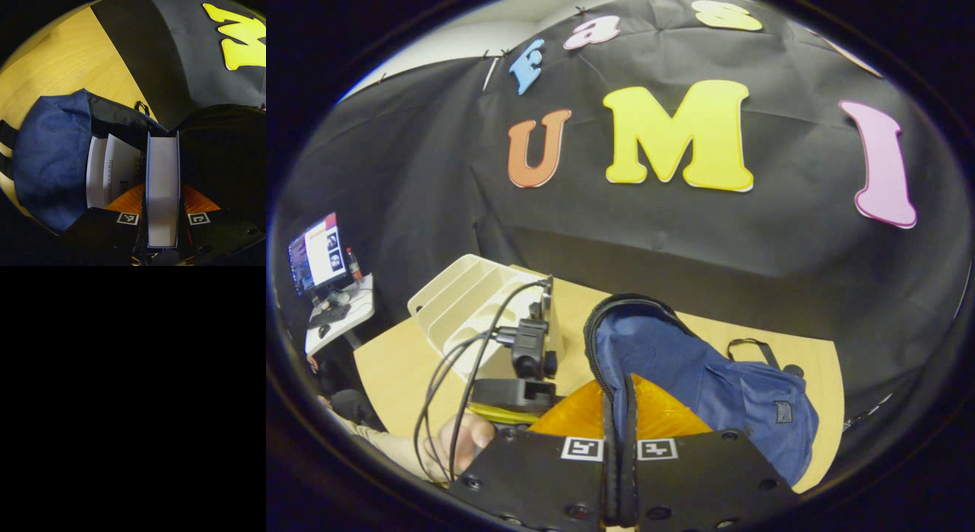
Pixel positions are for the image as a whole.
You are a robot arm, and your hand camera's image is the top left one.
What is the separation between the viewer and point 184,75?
335mm

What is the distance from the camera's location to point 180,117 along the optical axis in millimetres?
508

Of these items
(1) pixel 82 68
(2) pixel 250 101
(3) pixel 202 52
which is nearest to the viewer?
(1) pixel 82 68

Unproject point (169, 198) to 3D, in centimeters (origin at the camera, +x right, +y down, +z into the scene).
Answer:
(3.2, 7.5, 9.7)

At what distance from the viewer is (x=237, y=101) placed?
1.115 ft

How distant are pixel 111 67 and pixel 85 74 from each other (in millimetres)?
120

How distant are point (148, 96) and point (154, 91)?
0.036 metres

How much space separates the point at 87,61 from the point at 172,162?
279 millimetres

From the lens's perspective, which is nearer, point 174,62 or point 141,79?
point 174,62

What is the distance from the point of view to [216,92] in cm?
34.7

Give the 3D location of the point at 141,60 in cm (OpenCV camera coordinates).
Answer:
(1.2, -27.4, 32.9)

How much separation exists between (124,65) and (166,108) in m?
0.267

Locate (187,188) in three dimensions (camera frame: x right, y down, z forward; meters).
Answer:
(0.059, 0.074, 0.111)

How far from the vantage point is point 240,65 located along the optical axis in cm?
21.7

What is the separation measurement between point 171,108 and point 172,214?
46.4 cm

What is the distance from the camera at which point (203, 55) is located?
0.253 m

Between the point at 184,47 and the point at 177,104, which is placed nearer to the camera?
the point at 184,47

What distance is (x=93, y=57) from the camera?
225mm

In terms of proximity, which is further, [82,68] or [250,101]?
[250,101]

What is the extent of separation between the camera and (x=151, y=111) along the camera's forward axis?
0.511m

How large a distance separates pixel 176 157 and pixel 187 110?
0.416m

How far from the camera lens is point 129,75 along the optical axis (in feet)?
1.275

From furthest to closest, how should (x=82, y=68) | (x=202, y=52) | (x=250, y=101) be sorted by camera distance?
(x=250, y=101), (x=202, y=52), (x=82, y=68)
